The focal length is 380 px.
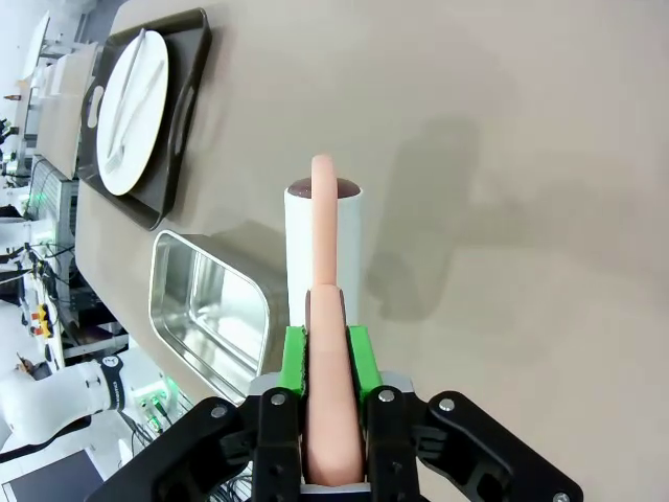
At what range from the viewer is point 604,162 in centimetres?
18.7

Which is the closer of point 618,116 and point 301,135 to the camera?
point 618,116

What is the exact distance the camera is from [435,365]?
26.7cm

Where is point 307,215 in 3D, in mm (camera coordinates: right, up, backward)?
(-13, 20, -177)

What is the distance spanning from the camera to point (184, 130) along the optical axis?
41.4 cm

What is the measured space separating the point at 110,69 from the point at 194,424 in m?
0.717

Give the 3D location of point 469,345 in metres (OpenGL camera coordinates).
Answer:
(0.094, -0.062, -0.251)

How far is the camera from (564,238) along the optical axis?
0.208 metres

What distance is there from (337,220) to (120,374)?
736mm

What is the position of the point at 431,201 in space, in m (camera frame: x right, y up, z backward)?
(0.067, 0.040, -0.260)

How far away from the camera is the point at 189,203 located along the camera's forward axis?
426 millimetres

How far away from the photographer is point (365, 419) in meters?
0.106

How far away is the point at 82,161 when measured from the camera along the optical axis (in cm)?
61.7

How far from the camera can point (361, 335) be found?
0.140 m

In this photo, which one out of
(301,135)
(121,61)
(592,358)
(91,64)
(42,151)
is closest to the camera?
(592,358)

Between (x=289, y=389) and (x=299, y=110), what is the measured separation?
273 mm

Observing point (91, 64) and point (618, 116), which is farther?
point (91, 64)

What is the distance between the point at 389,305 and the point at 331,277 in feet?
0.422

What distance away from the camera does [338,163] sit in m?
0.302

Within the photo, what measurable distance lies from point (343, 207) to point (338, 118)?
149 millimetres

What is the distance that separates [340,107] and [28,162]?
12.400ft

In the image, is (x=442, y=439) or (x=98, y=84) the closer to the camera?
(x=442, y=439)

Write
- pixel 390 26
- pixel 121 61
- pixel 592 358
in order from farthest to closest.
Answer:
pixel 121 61 > pixel 390 26 > pixel 592 358
